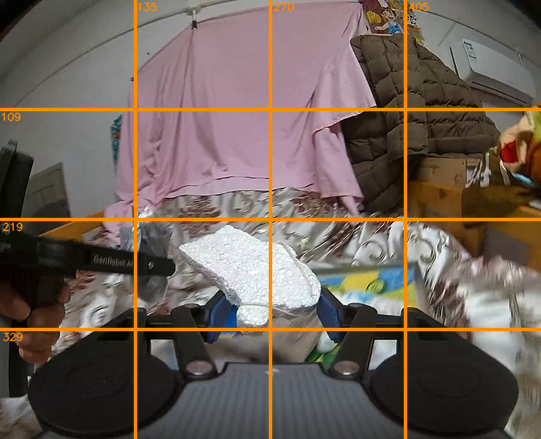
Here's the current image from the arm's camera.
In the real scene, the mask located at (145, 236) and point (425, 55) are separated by 42 in, point to point.
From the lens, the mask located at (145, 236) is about 8 in away.
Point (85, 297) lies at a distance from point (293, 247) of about 21 in.
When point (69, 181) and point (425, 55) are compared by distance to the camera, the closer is point (425, 55).
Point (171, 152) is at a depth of 41 in.
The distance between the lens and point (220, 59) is 38 in.
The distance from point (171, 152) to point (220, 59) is 20 in.
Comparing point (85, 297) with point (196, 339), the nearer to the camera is point (196, 339).
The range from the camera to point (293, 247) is 25 in.
